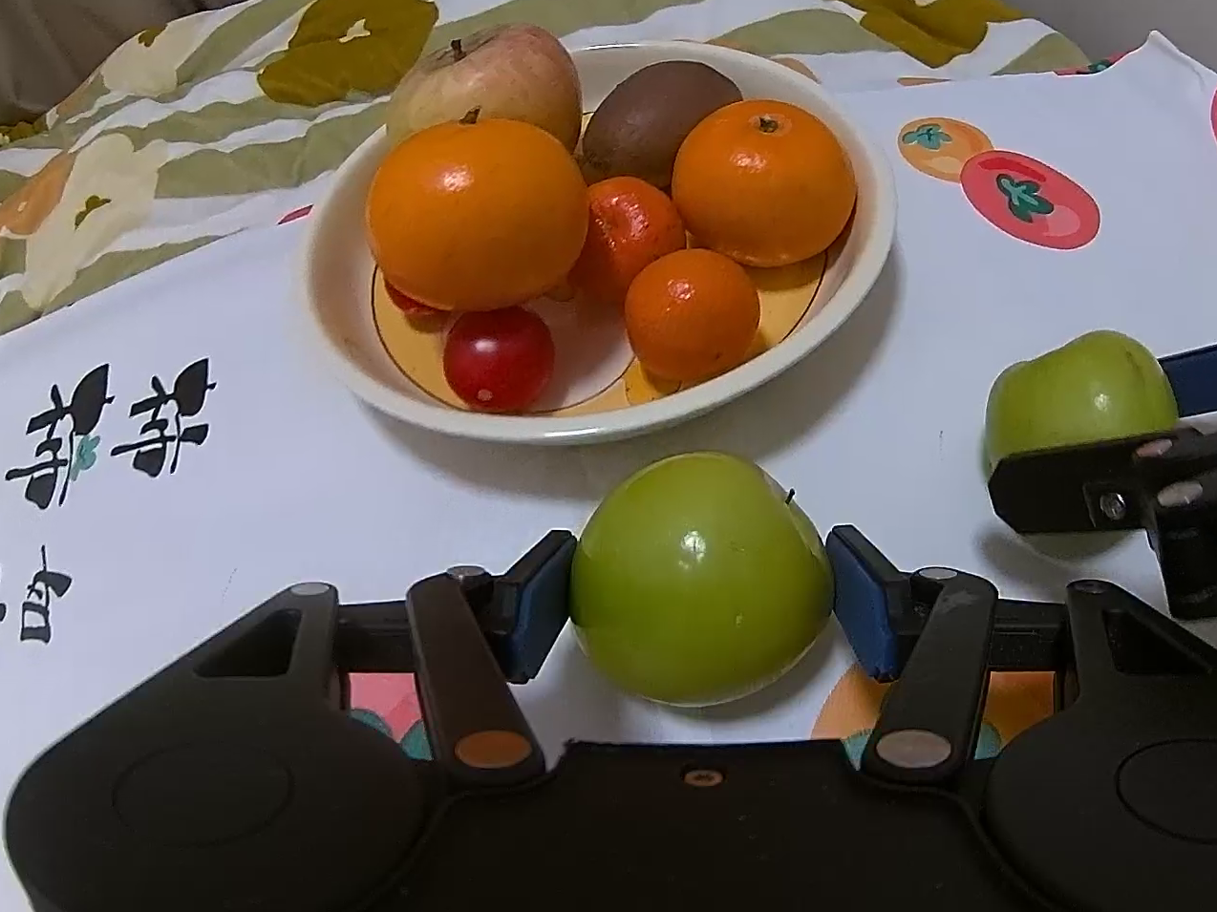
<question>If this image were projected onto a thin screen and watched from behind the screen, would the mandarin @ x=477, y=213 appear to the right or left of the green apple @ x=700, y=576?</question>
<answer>Right.</answer>
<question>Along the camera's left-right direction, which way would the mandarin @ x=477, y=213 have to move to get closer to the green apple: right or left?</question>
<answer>Right.</answer>
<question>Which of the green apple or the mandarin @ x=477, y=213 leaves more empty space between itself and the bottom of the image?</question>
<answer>The mandarin.</answer>
